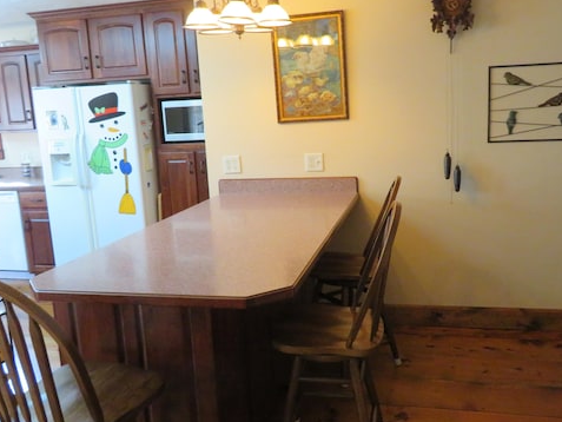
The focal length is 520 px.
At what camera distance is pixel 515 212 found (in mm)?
2903

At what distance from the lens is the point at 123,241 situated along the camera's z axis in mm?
2161

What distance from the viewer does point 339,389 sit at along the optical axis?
2473 millimetres

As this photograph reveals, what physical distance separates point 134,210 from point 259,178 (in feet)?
4.05

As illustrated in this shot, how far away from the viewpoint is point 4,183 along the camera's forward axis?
4.59m

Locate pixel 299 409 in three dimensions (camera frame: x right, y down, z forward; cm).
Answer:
(9, 89, 235)

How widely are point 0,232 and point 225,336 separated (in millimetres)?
3537

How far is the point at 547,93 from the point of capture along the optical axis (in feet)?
8.95

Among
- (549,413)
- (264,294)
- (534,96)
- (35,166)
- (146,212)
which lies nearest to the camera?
(264,294)

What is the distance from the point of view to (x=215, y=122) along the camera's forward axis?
3.26 m

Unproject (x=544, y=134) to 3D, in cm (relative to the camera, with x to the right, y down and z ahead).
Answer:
(143, -41, 277)

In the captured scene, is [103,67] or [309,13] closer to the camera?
[309,13]

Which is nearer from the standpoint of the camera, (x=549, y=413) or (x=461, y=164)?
(x=549, y=413)

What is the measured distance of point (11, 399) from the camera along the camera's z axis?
1398 mm

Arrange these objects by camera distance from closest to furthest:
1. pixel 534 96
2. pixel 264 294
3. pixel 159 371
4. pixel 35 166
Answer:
pixel 264 294, pixel 159 371, pixel 534 96, pixel 35 166

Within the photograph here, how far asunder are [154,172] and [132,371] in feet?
8.56

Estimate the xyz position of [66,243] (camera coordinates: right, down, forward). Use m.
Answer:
(-1.69, 0.25, 4.21)

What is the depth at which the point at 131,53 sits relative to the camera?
393 cm

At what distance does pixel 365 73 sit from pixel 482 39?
651 mm

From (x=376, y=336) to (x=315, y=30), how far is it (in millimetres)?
1893

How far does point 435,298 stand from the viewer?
10.2 ft

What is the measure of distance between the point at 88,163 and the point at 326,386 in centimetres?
253

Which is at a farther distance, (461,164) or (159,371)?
(461,164)
